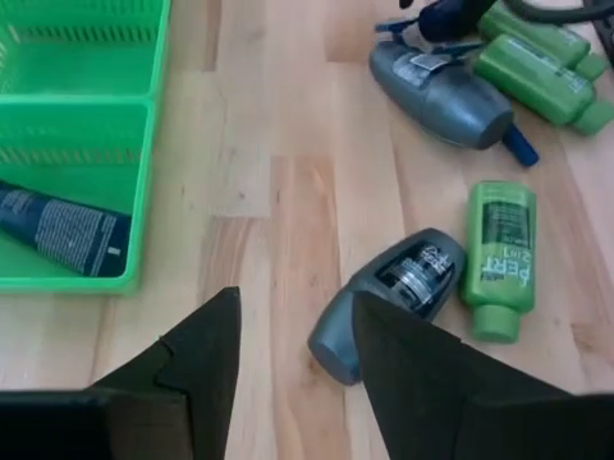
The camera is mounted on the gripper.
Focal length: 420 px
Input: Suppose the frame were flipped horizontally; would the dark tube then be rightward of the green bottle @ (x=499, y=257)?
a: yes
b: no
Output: a
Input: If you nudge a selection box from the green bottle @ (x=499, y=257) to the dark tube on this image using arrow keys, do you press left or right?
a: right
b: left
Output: b
